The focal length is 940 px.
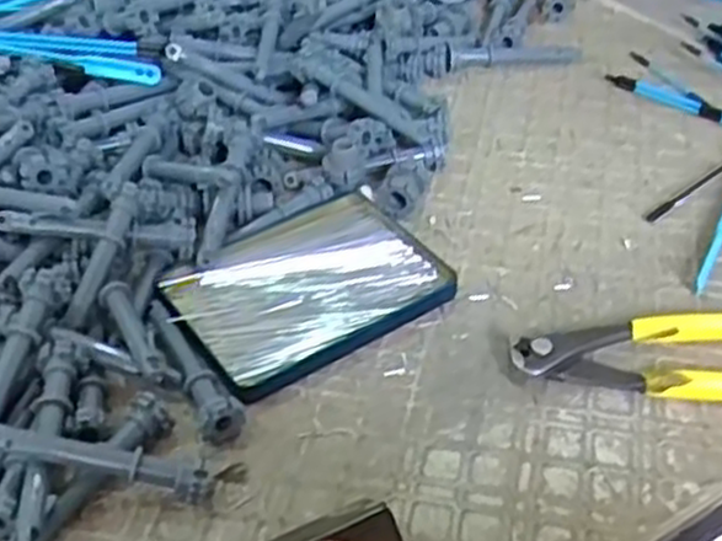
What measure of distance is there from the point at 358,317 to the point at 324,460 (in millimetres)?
87

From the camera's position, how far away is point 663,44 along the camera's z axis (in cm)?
66.4

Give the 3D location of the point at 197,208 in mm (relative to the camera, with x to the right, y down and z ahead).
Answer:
(-89, -34, 517)

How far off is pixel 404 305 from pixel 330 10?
0.256m

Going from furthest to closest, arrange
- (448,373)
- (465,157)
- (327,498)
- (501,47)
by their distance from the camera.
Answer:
(501,47)
(465,157)
(448,373)
(327,498)

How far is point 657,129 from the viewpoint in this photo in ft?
1.936

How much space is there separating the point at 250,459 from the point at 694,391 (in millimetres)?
201

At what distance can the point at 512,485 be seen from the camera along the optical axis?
394 millimetres

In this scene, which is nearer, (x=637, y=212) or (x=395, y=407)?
(x=395, y=407)

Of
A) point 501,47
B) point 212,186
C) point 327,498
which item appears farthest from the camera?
point 501,47

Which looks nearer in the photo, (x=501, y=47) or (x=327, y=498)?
(x=327, y=498)

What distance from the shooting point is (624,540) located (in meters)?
0.372

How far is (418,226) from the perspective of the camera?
52.5 centimetres

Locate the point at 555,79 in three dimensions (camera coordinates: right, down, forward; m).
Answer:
(0.133, -0.131, 0.637)

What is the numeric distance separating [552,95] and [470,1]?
11.6cm

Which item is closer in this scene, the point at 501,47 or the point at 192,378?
the point at 192,378

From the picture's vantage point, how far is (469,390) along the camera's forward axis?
43.3cm

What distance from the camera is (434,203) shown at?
53.9 centimetres

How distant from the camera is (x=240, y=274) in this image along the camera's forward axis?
0.491m

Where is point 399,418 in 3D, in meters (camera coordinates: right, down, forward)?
(0.017, 0.067, 0.422)

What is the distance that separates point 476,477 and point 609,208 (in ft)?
0.673

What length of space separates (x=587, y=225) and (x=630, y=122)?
0.115 m

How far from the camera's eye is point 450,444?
41.2 centimetres
